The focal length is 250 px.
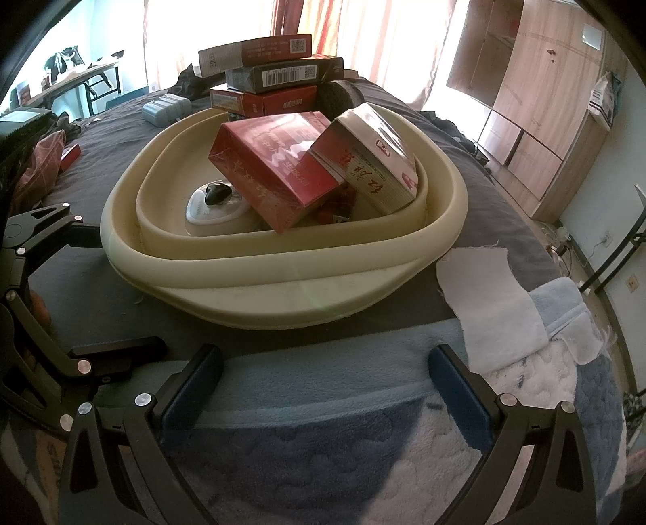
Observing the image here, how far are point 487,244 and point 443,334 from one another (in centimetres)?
11.6

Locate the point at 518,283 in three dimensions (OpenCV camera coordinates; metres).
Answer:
(0.168, 0.006, 0.177)

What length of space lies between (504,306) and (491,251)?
2.42 inches

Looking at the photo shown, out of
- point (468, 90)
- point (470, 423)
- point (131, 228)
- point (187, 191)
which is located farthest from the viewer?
point (468, 90)

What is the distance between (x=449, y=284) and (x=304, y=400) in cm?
12.8

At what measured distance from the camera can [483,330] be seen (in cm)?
14.8

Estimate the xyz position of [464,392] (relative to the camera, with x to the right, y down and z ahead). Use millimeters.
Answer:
(56, 48, 86)

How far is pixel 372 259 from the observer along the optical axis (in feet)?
0.36

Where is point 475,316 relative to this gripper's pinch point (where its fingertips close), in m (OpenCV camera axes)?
(0.103, -0.008, 0.026)

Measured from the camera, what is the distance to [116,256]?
0.337 ft

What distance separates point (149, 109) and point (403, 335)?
0.58 meters

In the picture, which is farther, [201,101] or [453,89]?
[453,89]

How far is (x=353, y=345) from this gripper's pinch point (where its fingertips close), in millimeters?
16

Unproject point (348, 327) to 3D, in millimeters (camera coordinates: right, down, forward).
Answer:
(12, 30, 145)

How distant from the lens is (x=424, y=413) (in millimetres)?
116

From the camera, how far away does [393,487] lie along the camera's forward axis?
9.1 cm

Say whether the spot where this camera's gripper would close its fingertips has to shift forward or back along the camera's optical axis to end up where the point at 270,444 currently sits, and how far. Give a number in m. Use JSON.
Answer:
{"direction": "back", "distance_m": 0.028}

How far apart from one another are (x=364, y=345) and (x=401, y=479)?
80mm

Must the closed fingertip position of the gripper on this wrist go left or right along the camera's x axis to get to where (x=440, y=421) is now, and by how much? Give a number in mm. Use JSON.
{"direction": "right", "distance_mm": 61}

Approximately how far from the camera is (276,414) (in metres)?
0.11

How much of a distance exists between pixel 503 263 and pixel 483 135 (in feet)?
7.95

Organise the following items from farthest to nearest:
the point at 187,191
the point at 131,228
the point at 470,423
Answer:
the point at 187,191
the point at 131,228
the point at 470,423

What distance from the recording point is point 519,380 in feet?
0.41

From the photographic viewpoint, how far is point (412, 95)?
6.624 ft

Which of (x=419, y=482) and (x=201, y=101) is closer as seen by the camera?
(x=419, y=482)

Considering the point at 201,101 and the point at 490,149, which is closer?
the point at 201,101

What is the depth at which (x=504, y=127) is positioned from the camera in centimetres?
151.5
